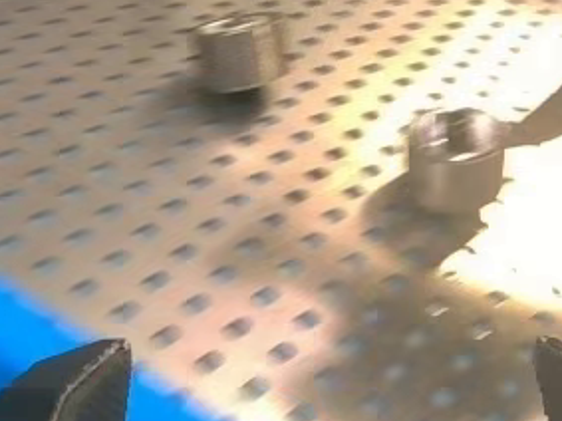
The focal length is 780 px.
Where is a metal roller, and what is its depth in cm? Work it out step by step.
Position in the image: (243, 48)
Edge pixels: (200, 61), (287, 44)
Size in pixels = √((287 - 200)² + (61 - 44)²) = 89 px
Physical size ≈ 3.3 cm
Depth = focal length × physical size / size in pixels = 780 × 3.3 / 89 = 28.9 cm
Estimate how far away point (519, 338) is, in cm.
23.6
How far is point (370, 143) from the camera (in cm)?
29.0
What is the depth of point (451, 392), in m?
0.220
